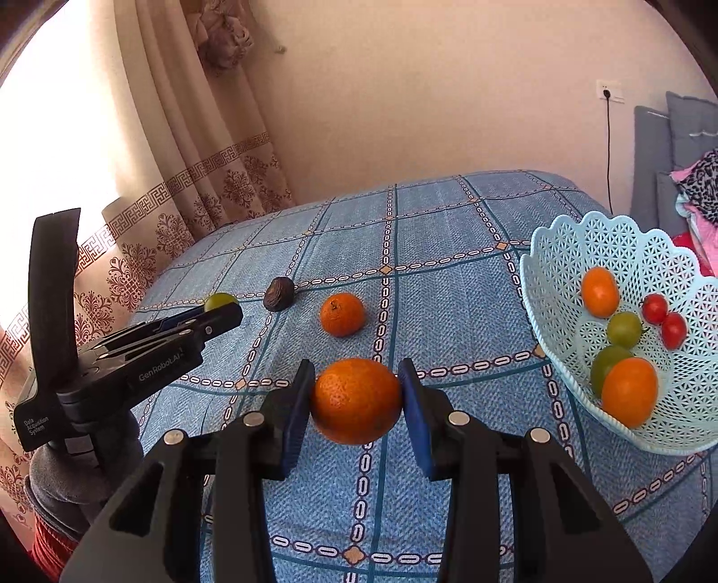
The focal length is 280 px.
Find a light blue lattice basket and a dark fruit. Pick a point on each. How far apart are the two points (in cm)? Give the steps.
Light blue lattice basket: at (584, 242), depth ≈ 17.8 cm
Dark fruit: at (278, 294), depth ≈ 28.2 cm
Offset in the image plane ≈ 28.5 cm
Depth offset = 28.2 - 17.8 = 10.4 cm
Straight-line distance = sqrt(offset in the image plane^2 + depth offset^2) = sqrt(28.5^2 + 10.4^2) = 30.3 cm
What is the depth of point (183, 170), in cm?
58.5
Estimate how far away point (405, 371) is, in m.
0.107
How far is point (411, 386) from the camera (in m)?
0.097
